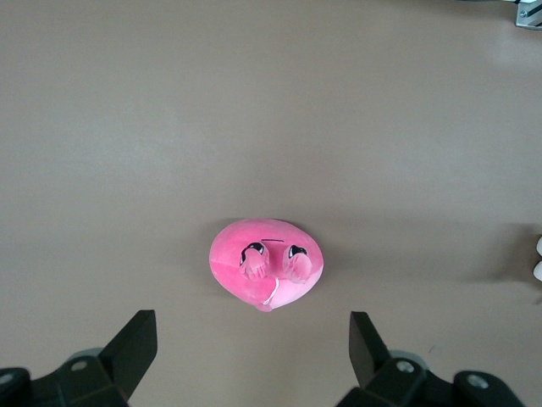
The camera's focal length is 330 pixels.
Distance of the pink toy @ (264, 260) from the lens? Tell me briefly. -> It's 17.7 inches away.
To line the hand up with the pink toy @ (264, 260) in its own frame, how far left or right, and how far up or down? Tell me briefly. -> Shift 0.1 inches left and 1.4 inches down.
